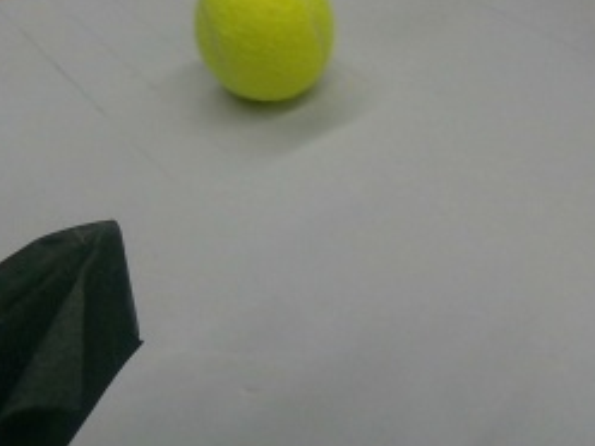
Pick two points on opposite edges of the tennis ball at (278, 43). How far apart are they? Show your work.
True size ≈ 6.2 cm
Edges: (197, 43), (332, 43)
Apparent size = 332 − 197 = 135 px
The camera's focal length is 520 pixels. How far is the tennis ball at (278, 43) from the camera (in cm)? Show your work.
Distance from the camera = focal length × true size / apparent size = 520 × 6.2 / 135 = 23.9 cm
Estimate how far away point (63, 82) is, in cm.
28.1
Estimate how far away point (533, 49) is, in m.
0.31
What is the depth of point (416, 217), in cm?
22.7
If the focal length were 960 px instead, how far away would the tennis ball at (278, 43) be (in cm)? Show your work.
Distance from the camera = focal length × true size / apparent size = 960 × 6.2 / 135 = 44.1 cm
